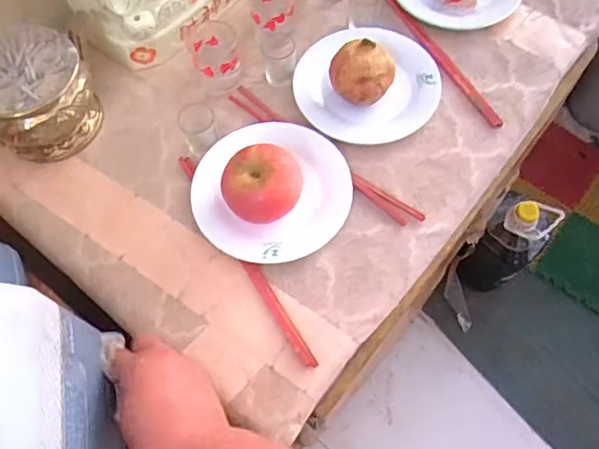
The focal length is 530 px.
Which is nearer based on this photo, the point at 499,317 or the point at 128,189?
the point at 128,189

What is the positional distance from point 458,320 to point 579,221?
0.436 m

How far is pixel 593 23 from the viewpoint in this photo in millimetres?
599

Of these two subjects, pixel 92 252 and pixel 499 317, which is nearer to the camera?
pixel 92 252

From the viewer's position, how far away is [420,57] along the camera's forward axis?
563 mm

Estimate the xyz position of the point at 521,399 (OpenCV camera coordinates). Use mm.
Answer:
(567, 446, 1352)

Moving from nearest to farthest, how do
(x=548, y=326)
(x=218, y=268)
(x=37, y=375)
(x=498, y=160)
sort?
(x=37, y=375)
(x=218, y=268)
(x=498, y=160)
(x=548, y=326)

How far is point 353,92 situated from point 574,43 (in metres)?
0.261

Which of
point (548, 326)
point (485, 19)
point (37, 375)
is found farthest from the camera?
point (548, 326)

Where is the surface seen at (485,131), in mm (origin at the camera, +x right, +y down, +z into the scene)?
(189, -94, 537)

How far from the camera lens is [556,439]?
1310mm

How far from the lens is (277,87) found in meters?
0.566

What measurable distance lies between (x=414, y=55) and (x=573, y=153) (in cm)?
119.0

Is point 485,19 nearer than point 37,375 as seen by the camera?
No

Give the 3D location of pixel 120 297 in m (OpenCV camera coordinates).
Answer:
(-0.160, 0.065, 0.472)

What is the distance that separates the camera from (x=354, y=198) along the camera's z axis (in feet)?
1.638

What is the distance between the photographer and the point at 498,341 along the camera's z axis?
4.541 feet

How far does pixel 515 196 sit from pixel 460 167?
2.434 feet

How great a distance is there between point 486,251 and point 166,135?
33.90 inches

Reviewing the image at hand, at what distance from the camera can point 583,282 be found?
1384 mm

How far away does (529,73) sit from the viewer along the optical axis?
0.573m

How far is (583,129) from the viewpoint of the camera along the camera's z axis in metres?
1.605

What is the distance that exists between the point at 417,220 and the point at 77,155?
349 millimetres
